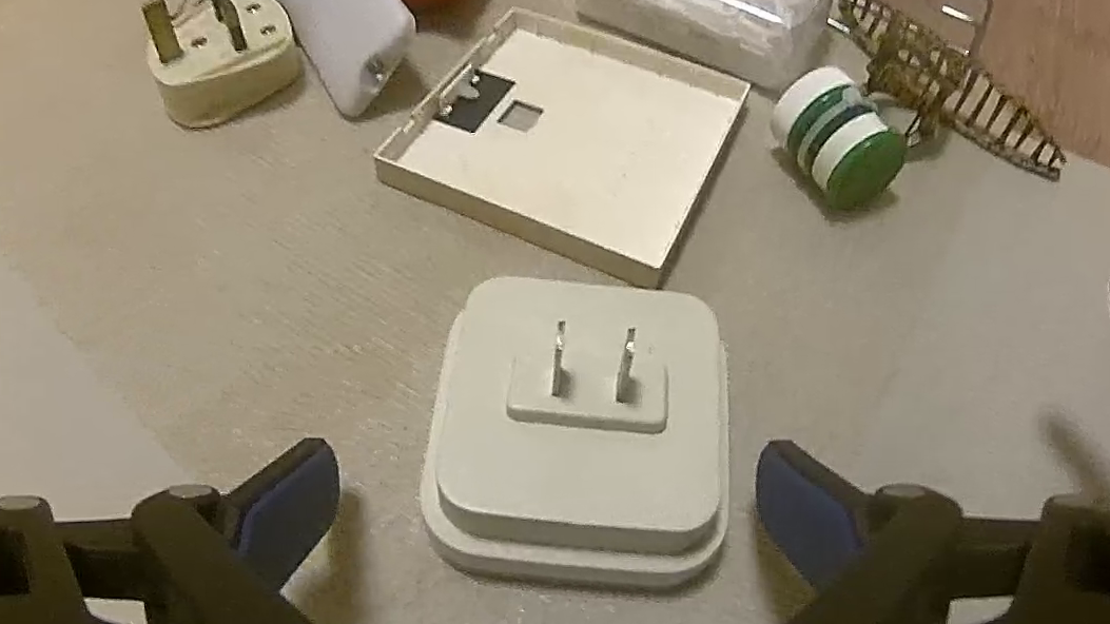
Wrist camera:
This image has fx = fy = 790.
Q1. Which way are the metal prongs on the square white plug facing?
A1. Pointing upward

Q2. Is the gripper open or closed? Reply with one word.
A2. Open

Q3. What's the depth of the white two-prong adapter @ (578, 429) in this frame (cm)? No need to be exact.
A3. Roughly 15 cm.

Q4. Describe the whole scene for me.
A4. A gripper with blue-padded fingers is over a pale beige surface, with a square white two-prong plug between its fingers. Beyond it are a shallow cream-coloured square tray or cover, a green and white striped cylinder, and a patterned hair-clip-like item. An off-white plug with thick prongs and a few other partly visible items sit near the top edge.

Q5. how wide the white two-prong adapter @ (578, 429) is (cm)? No need to be exact.
A5. Roughly 6 cm.

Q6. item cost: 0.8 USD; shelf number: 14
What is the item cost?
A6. 0.8 USD

